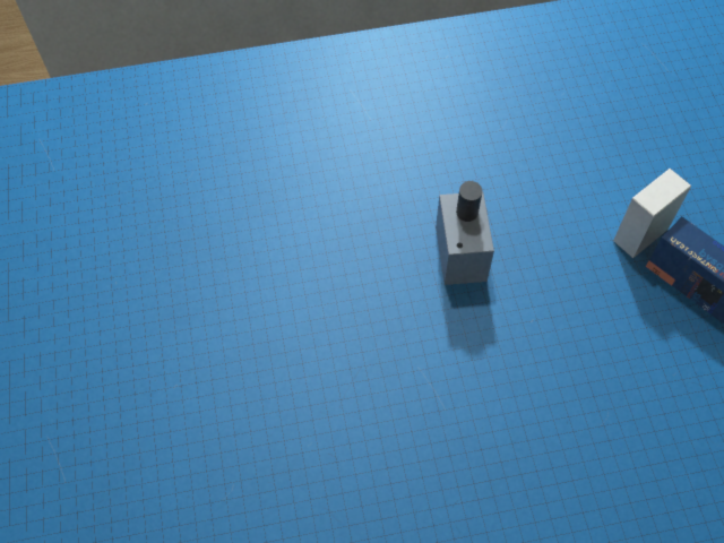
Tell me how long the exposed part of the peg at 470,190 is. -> approx. 0.032 m
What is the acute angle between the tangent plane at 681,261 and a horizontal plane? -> approx. 90°
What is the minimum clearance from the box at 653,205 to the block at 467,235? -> approx. 0.119 m
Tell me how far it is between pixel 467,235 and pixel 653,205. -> approx. 0.155 m
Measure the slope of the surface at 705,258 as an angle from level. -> approx. 1°
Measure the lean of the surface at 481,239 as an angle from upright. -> approx. 90°
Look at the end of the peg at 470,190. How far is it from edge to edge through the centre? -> approx. 0.019 m
